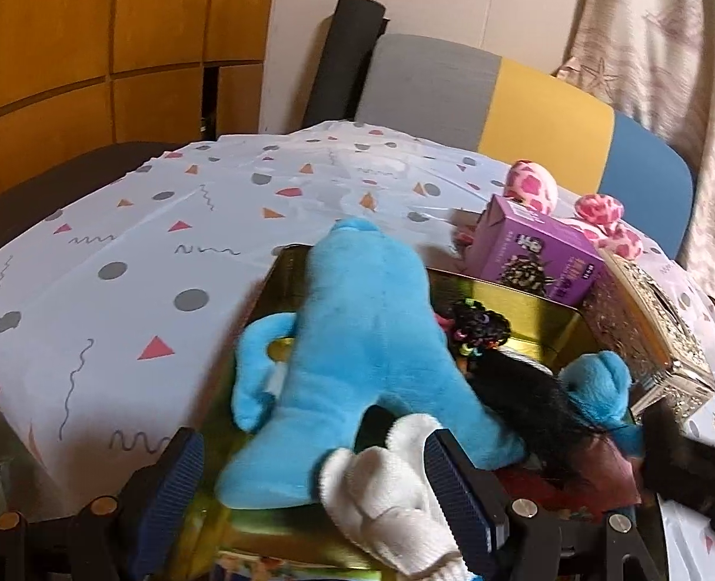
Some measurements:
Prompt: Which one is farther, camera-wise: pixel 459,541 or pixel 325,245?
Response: pixel 325,245

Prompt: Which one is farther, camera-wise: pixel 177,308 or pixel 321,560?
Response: pixel 177,308

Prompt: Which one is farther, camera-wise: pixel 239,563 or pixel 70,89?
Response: pixel 70,89

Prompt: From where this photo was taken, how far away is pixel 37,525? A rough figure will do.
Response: approximately 46 mm

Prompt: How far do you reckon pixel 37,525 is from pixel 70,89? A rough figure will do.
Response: approximately 907 mm

